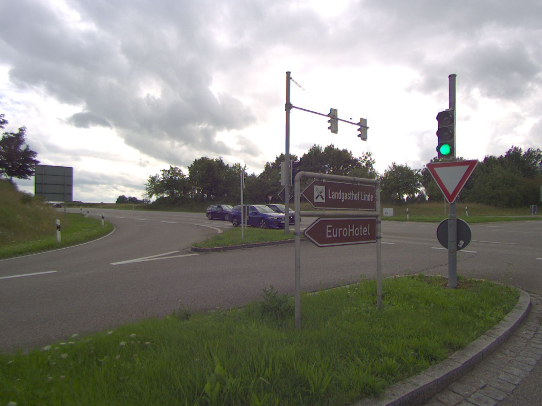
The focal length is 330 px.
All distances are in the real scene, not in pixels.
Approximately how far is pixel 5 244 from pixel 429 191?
1440cm

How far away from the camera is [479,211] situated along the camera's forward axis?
600cm

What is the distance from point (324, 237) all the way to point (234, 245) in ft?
27.4

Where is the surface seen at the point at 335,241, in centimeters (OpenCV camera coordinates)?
(79, 46, 418)

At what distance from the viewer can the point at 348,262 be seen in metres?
8.99

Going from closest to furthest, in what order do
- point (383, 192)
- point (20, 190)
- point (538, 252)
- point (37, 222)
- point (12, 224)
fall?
point (538, 252), point (12, 224), point (37, 222), point (20, 190), point (383, 192)

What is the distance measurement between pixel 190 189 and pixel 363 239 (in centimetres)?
7131

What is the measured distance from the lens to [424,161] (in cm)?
652

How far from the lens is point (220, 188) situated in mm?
65959

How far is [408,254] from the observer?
10.3 meters

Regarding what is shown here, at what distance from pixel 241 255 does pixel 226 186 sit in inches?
2239

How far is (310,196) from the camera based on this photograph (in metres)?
3.99

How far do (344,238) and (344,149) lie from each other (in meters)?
73.5

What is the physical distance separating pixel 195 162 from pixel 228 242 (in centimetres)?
6575

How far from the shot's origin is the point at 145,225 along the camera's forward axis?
21.9 meters

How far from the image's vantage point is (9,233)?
625 inches

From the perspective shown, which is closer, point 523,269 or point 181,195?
point 523,269

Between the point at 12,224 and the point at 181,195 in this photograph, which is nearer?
the point at 12,224

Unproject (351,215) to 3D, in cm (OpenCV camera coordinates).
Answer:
(103, 15, 437)

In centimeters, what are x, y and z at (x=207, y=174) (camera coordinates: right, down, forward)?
(-1296, -555, 6791)

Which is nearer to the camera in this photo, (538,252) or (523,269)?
(523,269)

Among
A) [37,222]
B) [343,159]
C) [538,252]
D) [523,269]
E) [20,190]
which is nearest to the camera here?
[523,269]

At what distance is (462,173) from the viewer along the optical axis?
20.1 feet
